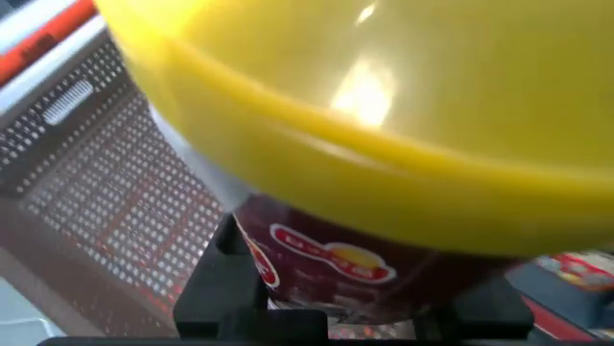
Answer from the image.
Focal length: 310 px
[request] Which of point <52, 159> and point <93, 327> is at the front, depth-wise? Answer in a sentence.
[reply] Point <93, 327> is nearer the lens.
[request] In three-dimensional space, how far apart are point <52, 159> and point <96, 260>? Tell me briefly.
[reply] Estimated: 15.8 cm.
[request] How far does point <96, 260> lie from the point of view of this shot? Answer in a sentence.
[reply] I'd say 35.2 cm.
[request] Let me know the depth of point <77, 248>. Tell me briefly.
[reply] Roughly 36.2 cm.
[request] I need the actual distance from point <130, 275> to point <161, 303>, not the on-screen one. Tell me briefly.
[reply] Just about 5.1 cm.
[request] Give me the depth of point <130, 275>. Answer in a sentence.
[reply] It's roughly 34.4 cm from the lens.
